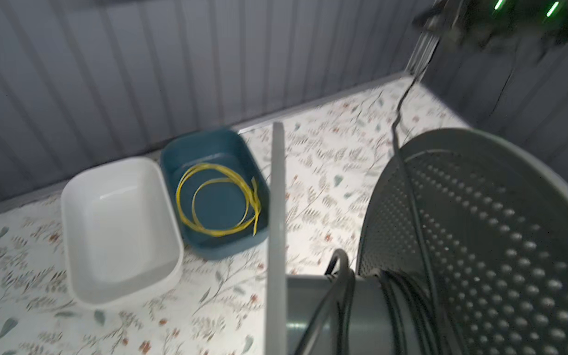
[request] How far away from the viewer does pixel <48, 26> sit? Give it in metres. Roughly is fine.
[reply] 0.45
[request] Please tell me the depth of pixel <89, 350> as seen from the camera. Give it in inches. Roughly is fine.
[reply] 17
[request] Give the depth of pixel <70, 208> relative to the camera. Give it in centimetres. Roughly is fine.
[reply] 51
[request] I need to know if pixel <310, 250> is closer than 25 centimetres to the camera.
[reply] nope
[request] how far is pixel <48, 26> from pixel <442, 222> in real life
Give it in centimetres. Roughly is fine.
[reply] 56
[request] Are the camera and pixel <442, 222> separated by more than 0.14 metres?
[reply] nope
